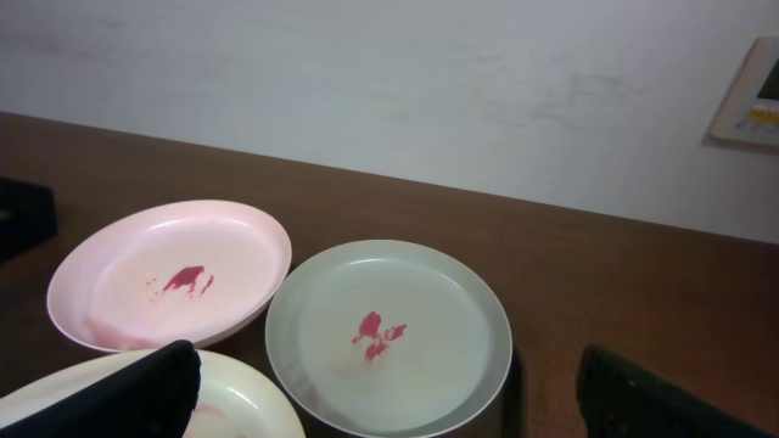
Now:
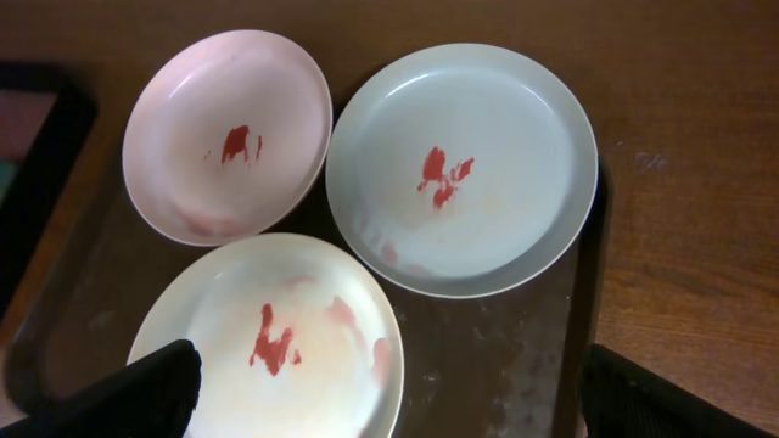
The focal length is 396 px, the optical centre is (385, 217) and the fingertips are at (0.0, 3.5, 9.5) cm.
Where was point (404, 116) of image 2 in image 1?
[350, 285]
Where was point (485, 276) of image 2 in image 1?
[405, 433]
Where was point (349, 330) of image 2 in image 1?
out of view
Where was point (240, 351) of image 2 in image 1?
out of view
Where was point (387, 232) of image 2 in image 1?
[315, 377]
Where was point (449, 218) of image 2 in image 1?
[379, 371]
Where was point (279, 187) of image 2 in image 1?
[215, 318]
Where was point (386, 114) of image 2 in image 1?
[334, 281]
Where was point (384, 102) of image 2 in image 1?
[334, 271]
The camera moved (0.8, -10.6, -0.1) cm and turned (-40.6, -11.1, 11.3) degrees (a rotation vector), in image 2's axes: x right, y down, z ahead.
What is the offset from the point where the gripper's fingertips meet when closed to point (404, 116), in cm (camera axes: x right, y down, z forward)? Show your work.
In image 1: (350, 285)
Lens distortion: small
Corrected for the turn = (350, 285) rotated by (40.6, 11.1, -11.3) degrees = (415, -21)
Shift in y = -21 - 116 = -137 px
Pixels from centre = -21 - 217 = -238 px
Depth = (focal length × move down - pixels from centre × move ahead) / shift = (396 × (-10.6) - (-238) × (-0.1)) / (-137) = (-4197.6 - 23.8) / (-137) = -4221.4 / (-137) = 30.8 cm
Right of the camera = (x - centre x) × depth / focal length = (404 - 385) × 30.8 / 396 = 1.5 cm
Down from the camera = (y - centre y) × depth / focal length = (116 - 217) × 30.8 / 396 = -7.9 cm
Offset = (right, down, depth) - fingertips = (1.5, -7.9, 30.8) - (0.0, 3.5, 9.5) = (1.5, -11.4, 21.3) cm
Between the fingers? no
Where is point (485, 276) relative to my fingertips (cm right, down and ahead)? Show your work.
In image 1: (405, 433)
Lens distortion: small
Corrected for the turn = (405, 433) rotated by (40.6, 11.1, -11.3) degrees = (493, 120)
Shift in y = 120 - 276 = -156 px
Pixels from centre = 120 - 217 = -97 px
Depth = (focal length × move down - pixels from centre × move ahead) / shift = (396 × (-10.6) - (-97) × (-0.1)) / (-156) = (-4197.6 - 9.7) / (-156) = -4207.3 / (-156) = 27.0 cm
Right of the camera = (x - centre x) × depth / focal length = (485 - 385) × 27.0 / 396 = 6.8 cm
Down from the camera = (y - centre y) × depth / focal length = (276 - 217) × 27.0 / 396 = 4.0 cm
Offset = (right, down, depth) - fingertips = (6.8, 4.0, 27.0) - (0.0, 3.5, 9.5) = (6.8, 0.5, 17.5) cm
Between the fingers? no
